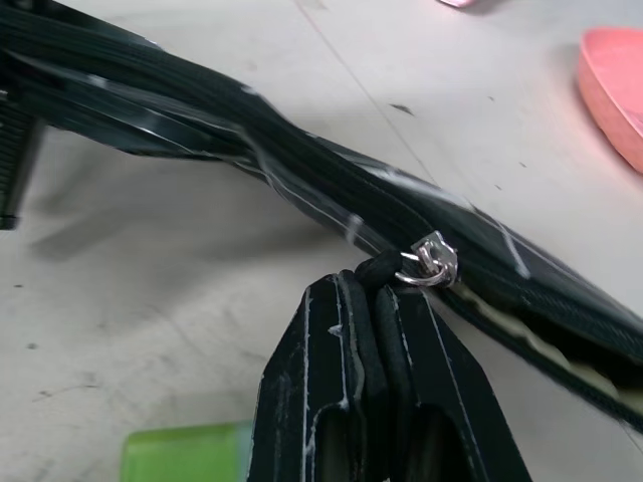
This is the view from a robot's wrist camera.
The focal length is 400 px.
Prompt: what depth is the spot at [84, 93] at
Report lengths in inches. Answer in a sentence.
Response: The depth at the spot at [84, 93] is 4.1 inches.

Prompt: So is the spot at [432, 217] further from the camera than 2 inches, would you say?
Response: Yes

Prompt: Can you see whether the spot at [510, 102] or the spot at [417, 250] is farther from the camera? Answer in a sentence.
Response: In terms of distance to the camera, between the spot at [510, 102] and the spot at [417, 250] the larger belongs to the spot at [510, 102].

Prompt: For this photo, is the spot at [313, 211] or the spot at [81, 303] closer to the camera? Answer in a sentence.
Response: Between the spot at [313, 211] and the spot at [81, 303], the one closer to the camera is the spot at [313, 211].

Prompt: Is the spot at [84, 86] nearer than 2.4 inches to the camera or not?
Response: No

